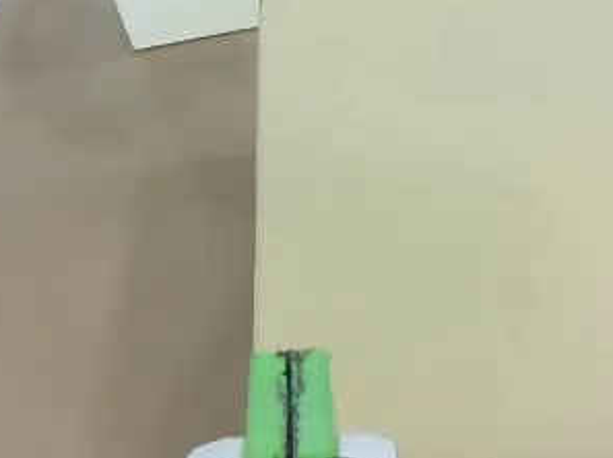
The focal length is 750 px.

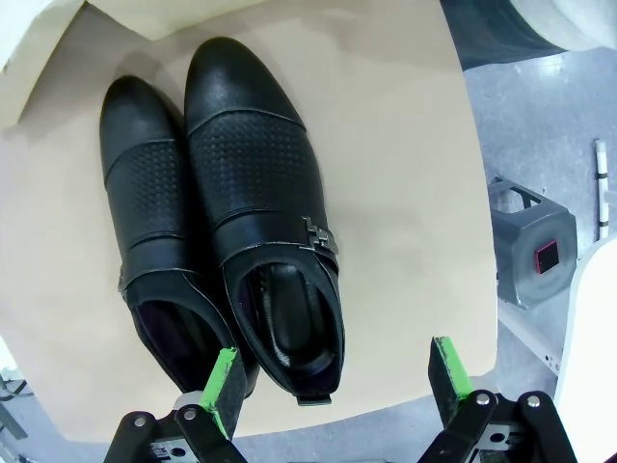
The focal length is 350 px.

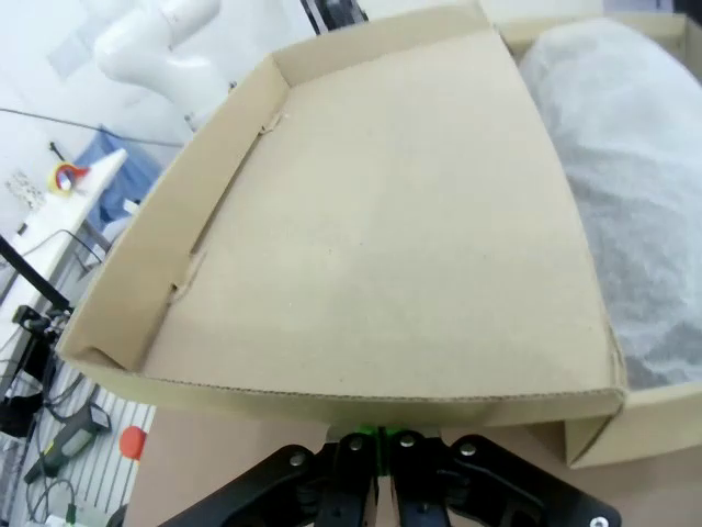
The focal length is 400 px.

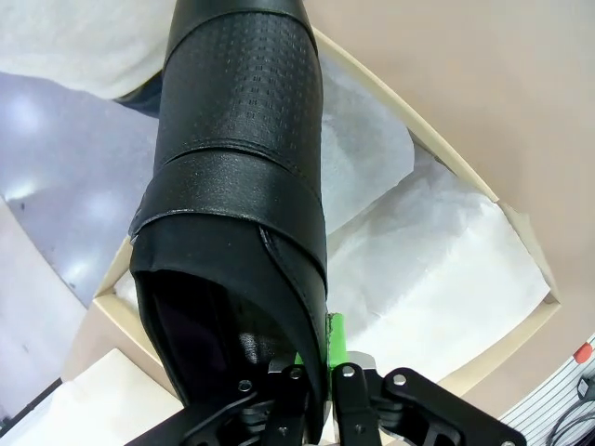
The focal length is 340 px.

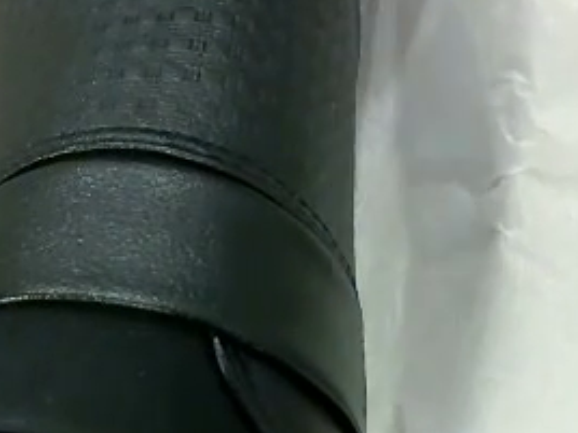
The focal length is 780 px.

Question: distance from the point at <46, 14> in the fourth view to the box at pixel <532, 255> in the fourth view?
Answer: approximately 20.7 inches

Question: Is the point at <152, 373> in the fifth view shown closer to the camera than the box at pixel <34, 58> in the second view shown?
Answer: yes

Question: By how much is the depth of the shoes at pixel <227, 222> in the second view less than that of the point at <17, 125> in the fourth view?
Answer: 52.0 inches

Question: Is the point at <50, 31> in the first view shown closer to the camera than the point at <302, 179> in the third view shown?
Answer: no

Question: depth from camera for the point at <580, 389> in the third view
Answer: approximately 3.9 inches

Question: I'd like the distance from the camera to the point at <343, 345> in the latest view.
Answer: approximately 4.4 inches

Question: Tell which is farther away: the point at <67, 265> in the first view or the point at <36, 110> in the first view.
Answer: the point at <36, 110> in the first view

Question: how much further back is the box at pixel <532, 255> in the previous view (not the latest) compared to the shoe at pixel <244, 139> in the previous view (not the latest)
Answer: approximately 6.5 inches

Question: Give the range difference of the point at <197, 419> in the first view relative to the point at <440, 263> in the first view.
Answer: approximately 4.3 inches

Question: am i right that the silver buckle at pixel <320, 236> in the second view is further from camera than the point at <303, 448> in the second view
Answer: no

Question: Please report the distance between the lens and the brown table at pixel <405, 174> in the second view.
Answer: approximately 11.2 inches

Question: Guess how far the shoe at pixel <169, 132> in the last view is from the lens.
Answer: approximately 4.2 inches

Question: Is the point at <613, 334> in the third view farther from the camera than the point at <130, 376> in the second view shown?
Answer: no

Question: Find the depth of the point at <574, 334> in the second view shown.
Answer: approximately 12.5 inches

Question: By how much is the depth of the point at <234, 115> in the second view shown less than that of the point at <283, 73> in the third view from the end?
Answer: 5.5 inches

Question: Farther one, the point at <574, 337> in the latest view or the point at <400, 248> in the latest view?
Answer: the point at <400, 248> in the latest view

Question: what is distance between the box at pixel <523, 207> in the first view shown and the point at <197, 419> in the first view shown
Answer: approximately 7.7 inches

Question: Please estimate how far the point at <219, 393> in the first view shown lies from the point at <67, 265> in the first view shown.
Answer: approximately 5.9 inches

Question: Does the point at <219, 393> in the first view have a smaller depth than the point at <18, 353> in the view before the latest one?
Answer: yes

